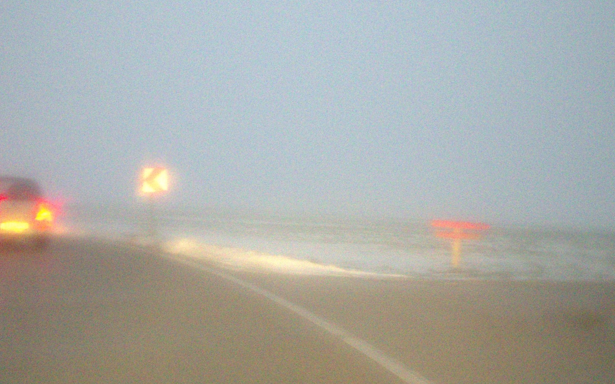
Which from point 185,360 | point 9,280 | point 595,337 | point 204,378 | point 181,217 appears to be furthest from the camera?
point 181,217

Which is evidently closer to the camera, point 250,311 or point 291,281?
point 250,311

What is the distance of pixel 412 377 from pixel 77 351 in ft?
10.5

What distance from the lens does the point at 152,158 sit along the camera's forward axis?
2499 centimetres

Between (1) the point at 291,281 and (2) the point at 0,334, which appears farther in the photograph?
(1) the point at 291,281

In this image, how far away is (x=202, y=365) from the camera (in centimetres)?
984

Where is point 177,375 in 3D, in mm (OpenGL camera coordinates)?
(-1011, -1422, -9304)

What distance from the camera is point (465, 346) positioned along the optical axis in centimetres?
1072

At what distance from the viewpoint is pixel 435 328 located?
12058mm

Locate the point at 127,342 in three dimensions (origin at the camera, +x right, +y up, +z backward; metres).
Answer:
(-1.73, -1.45, -11.50)

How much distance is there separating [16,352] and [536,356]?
458cm

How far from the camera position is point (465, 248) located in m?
22.2

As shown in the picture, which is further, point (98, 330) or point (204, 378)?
point (98, 330)

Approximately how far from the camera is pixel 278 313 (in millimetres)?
13224

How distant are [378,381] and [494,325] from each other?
323 cm

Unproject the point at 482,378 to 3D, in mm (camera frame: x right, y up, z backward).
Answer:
(1344, -1426, -9162)

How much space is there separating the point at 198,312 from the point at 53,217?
341 inches

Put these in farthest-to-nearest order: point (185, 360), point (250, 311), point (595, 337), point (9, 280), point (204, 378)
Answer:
point (9, 280), point (250, 311), point (595, 337), point (185, 360), point (204, 378)

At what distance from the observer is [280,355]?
33.6 feet

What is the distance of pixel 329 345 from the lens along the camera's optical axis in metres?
11.0

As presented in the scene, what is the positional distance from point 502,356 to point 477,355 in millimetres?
217

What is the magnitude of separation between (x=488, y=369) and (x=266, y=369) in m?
1.77

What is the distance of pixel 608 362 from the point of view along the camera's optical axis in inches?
392
